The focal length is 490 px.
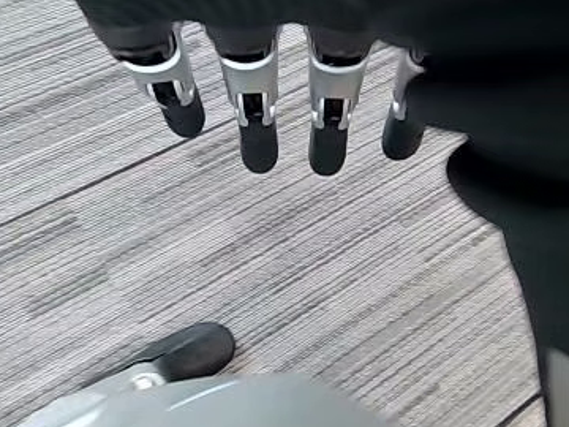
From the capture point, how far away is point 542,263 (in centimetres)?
6.0

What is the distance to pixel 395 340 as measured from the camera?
0.62 metres

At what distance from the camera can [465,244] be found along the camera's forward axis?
0.67 metres

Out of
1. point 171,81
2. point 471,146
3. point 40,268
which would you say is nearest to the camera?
point 471,146

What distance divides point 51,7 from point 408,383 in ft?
2.09

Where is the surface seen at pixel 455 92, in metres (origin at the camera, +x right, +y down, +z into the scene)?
(0.020, -0.014, 0.058)

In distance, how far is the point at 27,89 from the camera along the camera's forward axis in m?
0.60

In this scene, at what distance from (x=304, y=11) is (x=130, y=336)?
1.769ft

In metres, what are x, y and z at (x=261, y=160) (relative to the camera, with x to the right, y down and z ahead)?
(-0.009, -0.022, 0.210)

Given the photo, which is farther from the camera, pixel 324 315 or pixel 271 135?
pixel 324 315

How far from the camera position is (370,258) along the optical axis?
2.069 feet

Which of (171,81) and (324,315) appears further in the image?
(324,315)

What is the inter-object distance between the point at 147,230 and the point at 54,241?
9.8 cm

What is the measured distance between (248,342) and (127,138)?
0.28 meters

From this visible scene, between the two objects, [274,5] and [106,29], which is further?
[106,29]

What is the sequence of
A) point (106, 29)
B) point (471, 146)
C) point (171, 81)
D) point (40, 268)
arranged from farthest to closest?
1. point (40, 268)
2. point (171, 81)
3. point (106, 29)
4. point (471, 146)

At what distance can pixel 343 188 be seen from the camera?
0.64 meters

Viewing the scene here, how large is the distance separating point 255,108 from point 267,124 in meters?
0.01

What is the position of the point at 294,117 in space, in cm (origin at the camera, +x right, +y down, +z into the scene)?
(1.4, -12.4, 64.3)

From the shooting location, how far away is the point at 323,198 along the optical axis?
0.63 meters

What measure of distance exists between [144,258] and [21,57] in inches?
10.96

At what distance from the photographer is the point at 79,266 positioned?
1.837 feet

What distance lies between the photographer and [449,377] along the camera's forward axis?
0.63m
